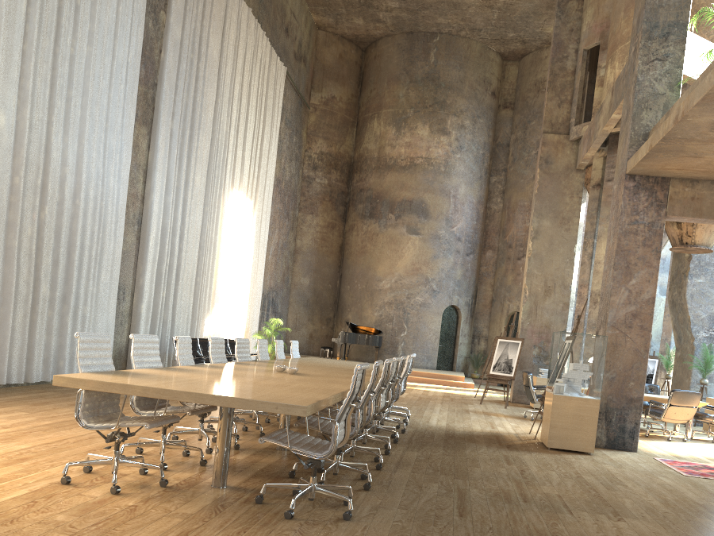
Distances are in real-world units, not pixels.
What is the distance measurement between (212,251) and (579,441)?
392 inches

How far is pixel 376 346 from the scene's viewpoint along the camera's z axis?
2246cm

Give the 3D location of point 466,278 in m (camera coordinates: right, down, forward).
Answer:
(3.84, 0.38, 24.46)

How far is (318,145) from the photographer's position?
25131 millimetres

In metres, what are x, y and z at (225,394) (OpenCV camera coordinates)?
(-0.80, 0.77, 4.19)

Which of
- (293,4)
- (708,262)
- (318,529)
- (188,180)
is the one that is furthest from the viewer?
(293,4)

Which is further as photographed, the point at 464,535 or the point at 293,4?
the point at 293,4

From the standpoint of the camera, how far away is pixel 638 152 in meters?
9.37

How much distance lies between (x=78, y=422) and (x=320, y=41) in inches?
889

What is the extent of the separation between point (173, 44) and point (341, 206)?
12.7m

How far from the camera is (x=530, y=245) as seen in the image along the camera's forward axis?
16925mm

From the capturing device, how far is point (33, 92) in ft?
31.0

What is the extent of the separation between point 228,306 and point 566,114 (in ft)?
30.8

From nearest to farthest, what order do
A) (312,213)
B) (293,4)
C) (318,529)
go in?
1. (318,529)
2. (293,4)
3. (312,213)

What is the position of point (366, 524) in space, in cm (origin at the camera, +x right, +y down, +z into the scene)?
(6, 164, 432)

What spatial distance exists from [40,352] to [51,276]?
3.59 ft

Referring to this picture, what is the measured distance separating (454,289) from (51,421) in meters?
18.3

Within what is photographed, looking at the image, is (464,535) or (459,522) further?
(459,522)

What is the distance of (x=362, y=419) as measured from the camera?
18.9 ft

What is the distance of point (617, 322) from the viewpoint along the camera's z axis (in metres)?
9.74

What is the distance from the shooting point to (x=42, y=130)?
9.63 meters

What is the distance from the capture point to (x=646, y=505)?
586cm

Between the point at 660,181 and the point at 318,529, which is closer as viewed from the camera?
the point at 318,529
